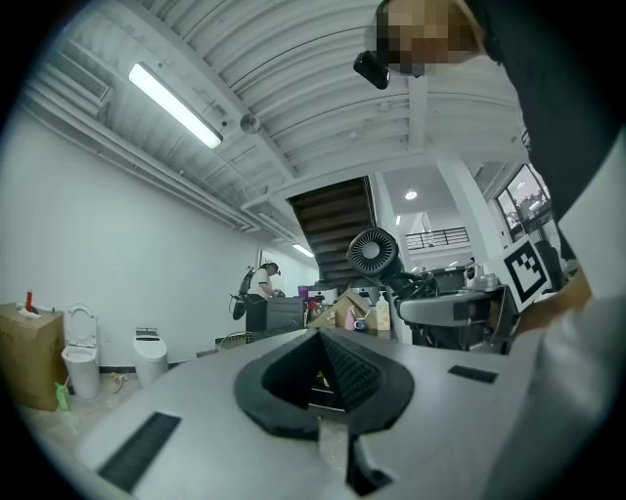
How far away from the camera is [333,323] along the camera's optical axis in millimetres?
1184

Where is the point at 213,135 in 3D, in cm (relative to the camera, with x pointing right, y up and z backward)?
(-98.1, 112.1, -103.7)

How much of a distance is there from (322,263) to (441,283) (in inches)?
95.03

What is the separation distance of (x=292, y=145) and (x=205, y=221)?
6.410 ft

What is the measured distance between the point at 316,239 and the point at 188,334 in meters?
2.73

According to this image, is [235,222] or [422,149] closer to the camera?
[422,149]

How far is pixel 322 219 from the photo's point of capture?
265.8cm

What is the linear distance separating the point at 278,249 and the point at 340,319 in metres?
3.21

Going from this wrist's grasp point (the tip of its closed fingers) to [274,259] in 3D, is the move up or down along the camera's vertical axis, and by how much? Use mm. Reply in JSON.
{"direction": "down", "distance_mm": 174}

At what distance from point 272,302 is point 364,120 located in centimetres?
238.0

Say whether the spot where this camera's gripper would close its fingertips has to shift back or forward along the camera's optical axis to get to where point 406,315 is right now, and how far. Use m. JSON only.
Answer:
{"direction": "forward", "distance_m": 0.032}

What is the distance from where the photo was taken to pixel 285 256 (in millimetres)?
4417

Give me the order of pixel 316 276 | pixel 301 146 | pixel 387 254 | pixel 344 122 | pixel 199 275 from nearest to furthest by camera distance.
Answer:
1. pixel 387 254
2. pixel 344 122
3. pixel 301 146
4. pixel 199 275
5. pixel 316 276

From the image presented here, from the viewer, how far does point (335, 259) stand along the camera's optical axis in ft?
10.22

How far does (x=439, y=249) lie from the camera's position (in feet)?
17.02

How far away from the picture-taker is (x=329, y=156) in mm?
1812

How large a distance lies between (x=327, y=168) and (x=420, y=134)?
120.6 cm

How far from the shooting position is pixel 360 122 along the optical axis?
51.67 inches

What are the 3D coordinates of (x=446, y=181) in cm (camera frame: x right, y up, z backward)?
(157.5, 84.3, -133.1)

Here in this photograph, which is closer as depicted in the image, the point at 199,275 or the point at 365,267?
the point at 365,267

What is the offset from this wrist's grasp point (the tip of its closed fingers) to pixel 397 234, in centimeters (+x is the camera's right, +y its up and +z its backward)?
(86.1, 22.4, -133.3)

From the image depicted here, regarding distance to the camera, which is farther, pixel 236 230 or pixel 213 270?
pixel 236 230

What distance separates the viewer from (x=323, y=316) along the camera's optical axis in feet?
4.23

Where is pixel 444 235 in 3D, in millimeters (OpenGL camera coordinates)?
(6012, 707, -5586)

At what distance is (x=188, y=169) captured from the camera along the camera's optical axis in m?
1.68

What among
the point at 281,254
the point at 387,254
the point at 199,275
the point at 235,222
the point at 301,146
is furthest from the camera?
the point at 281,254

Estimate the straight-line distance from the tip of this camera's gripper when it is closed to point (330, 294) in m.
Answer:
2.27
